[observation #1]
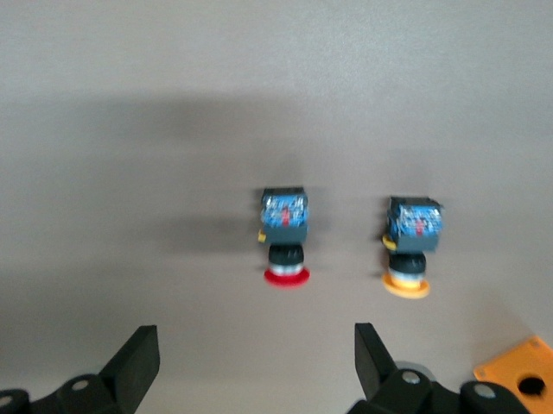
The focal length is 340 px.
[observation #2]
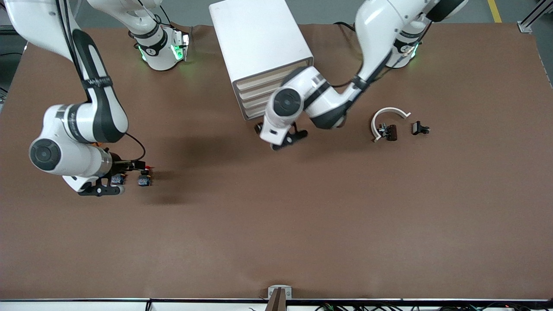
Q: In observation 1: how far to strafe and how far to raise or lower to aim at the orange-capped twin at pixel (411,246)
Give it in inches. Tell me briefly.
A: 4.6 in to the right and 0.7 in up should do it.
